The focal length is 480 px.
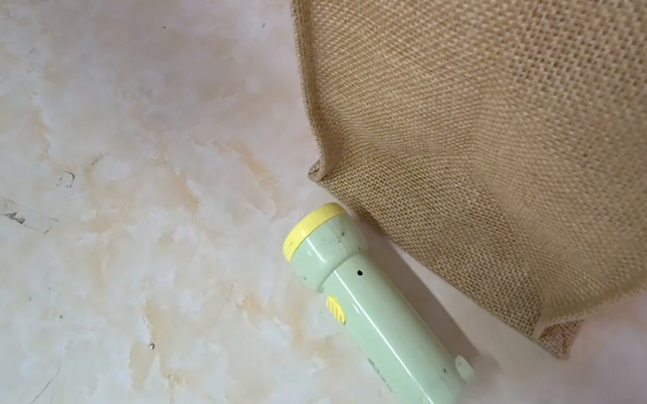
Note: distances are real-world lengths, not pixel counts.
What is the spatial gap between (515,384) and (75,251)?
0.957ft

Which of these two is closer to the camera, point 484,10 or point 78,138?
point 484,10

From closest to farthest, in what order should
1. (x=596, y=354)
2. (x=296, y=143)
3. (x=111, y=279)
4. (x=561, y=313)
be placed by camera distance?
(x=561, y=313), (x=596, y=354), (x=111, y=279), (x=296, y=143)

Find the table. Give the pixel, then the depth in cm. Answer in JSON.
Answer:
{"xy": [26, 287], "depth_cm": 32.7}

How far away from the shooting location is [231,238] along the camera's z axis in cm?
32.9

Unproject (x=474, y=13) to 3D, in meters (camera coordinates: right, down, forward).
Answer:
(0.049, -0.058, 0.156)

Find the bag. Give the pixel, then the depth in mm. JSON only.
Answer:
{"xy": [586, 26], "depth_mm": 136}

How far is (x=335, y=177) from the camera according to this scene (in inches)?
12.81

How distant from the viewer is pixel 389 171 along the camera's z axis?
289 mm

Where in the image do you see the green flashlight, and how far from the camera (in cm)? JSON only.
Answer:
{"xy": [374, 314], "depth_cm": 26.3}

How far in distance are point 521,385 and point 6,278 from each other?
335 mm

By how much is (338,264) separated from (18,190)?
255 mm

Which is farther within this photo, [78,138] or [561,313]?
[78,138]

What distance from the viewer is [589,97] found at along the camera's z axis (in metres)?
0.15

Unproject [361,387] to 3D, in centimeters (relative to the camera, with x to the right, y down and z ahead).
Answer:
(2.1, 9.8, 28.1)

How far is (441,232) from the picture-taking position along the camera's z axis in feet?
0.93

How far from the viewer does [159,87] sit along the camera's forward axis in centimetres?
39.1

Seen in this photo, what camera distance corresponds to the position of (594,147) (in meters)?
0.16

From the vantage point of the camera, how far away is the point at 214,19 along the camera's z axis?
1.372 feet

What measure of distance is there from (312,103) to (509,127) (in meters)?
0.11
